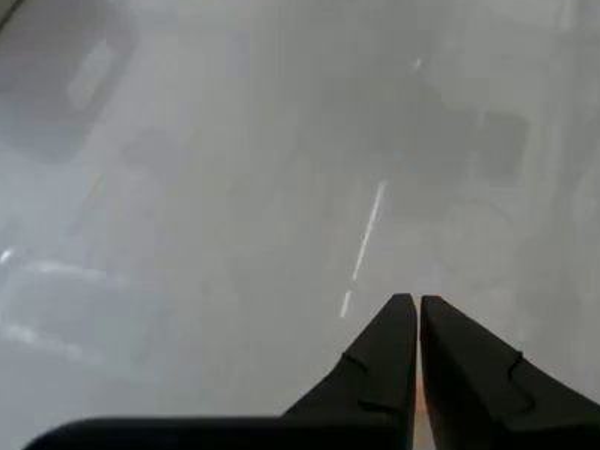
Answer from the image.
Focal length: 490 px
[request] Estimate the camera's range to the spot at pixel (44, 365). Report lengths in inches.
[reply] 8.1 in.
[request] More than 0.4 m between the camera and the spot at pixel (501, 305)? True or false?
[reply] False.
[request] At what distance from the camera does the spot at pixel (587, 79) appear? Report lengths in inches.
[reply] 8.1 in.
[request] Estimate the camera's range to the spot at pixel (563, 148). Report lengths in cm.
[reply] 19.5 cm.
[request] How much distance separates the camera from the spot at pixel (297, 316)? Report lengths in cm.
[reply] 19.0 cm.
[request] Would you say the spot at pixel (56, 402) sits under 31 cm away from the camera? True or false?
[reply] True.
